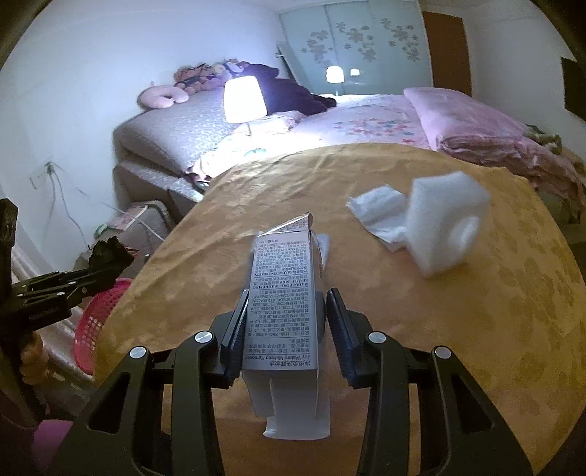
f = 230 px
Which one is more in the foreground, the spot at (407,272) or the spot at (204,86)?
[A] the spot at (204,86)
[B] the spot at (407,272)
B
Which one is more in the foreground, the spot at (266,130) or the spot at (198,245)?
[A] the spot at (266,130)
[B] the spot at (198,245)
B
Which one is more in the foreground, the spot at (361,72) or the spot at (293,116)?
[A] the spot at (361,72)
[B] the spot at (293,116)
B
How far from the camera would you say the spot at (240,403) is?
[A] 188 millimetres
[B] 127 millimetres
B
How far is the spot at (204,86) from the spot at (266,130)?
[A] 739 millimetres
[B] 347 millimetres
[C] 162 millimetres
A
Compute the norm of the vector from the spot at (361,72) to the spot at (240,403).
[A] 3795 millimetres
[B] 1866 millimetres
A
